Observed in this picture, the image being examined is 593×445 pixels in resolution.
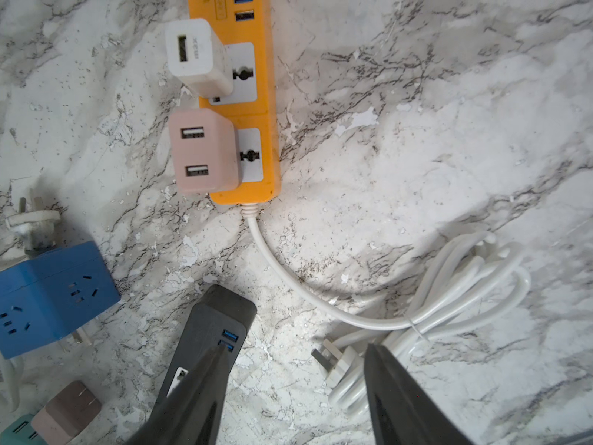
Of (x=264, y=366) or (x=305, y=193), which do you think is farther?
(x=264, y=366)

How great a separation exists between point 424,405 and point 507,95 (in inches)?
8.27

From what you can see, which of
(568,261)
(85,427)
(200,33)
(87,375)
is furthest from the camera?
(87,375)

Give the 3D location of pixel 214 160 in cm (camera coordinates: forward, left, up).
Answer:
(13.1, 4.4, 3.1)

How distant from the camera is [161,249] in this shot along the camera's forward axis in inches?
8.76

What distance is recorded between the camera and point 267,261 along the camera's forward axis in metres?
0.217

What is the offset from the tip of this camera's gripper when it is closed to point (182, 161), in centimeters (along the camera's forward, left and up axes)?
(3.5, 5.9, 8.0)

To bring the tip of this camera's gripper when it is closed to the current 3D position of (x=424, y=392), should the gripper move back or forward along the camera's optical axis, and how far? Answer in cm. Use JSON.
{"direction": "back", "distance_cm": 2.3}

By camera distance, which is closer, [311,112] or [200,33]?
[200,33]

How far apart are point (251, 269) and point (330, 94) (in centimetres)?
14.8

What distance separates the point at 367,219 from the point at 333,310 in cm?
7.4

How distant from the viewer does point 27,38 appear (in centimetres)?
19.8

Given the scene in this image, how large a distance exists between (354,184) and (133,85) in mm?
195

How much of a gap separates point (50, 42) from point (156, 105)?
0.328 feet

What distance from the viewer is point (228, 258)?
21.9cm

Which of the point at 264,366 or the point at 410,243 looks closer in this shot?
the point at 410,243

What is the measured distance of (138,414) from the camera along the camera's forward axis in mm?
256

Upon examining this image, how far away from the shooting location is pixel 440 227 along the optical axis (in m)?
0.203

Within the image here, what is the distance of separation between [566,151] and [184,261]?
0.311 meters

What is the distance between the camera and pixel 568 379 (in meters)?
0.217

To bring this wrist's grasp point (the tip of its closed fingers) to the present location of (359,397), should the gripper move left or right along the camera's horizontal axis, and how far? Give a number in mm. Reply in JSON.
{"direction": "right", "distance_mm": 49}

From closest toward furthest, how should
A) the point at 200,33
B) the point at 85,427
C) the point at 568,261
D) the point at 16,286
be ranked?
the point at 200,33, the point at 16,286, the point at 568,261, the point at 85,427

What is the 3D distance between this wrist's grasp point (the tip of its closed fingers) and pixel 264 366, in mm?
163

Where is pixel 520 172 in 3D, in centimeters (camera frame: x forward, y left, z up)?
(19.1, -16.8, 3.5)

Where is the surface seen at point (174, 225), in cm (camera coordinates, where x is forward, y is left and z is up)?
(21.7, 10.8, -0.2)

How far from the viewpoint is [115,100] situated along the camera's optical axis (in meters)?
0.202

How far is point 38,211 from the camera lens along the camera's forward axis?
0.648 ft
